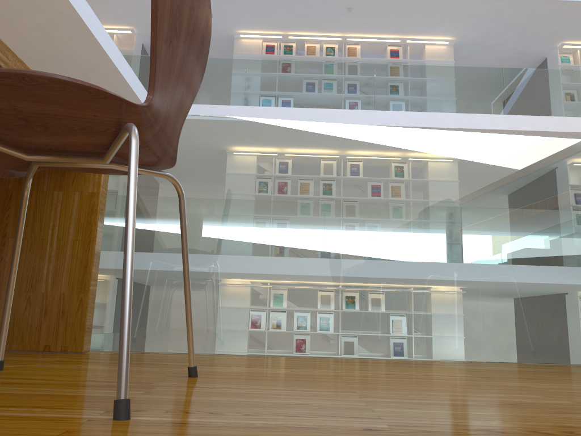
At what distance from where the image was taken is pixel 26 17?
4892 mm

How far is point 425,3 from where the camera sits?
7.43 metres

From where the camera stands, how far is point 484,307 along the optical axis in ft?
5.32

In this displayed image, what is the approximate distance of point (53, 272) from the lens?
1420mm

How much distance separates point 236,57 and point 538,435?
8421mm

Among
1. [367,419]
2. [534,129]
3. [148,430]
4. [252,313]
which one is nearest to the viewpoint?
[148,430]

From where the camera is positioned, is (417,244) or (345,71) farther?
(345,71)

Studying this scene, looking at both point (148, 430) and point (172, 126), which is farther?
point (172, 126)

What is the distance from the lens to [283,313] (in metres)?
1.56

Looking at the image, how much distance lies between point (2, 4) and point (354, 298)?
190 inches

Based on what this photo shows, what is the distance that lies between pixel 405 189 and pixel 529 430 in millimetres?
1185

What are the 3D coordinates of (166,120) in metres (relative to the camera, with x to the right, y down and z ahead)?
(-0.20, -0.16, 0.80)

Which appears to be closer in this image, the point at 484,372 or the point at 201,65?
the point at 201,65

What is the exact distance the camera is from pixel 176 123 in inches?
34.1

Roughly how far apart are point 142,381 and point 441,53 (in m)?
8.58

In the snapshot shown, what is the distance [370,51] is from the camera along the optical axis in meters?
8.69

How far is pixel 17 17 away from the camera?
4.90m

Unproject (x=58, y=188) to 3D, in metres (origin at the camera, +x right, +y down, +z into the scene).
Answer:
(-0.68, -0.09, 1.47)

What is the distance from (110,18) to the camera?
26.5 ft

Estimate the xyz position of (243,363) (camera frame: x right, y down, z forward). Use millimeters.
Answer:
(-116, 361, 1247)

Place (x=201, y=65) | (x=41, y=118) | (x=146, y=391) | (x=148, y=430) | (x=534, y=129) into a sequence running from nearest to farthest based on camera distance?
1. (x=148, y=430)
2. (x=41, y=118)
3. (x=146, y=391)
4. (x=201, y=65)
5. (x=534, y=129)

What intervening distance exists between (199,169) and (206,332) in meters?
0.52

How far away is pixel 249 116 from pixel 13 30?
9.51 feet
